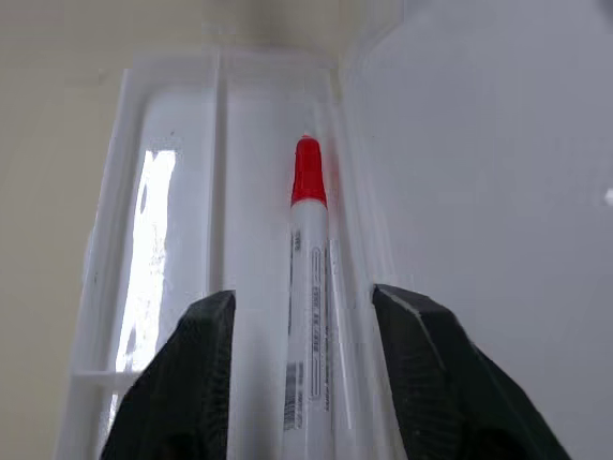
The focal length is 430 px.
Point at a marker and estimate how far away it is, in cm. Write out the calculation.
Location: (307, 322)
Edge pixels: (288, 324), (329, 324)
Apparent span = 329 - 288 = 41 px
Actual span ≈ 1.2 cm
Distance = focal length · actual span / apparent span = 430 · 1.2 / 41 = 12.6 cm
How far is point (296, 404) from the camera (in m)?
0.117
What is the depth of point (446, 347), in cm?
6.9
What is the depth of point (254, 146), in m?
0.174
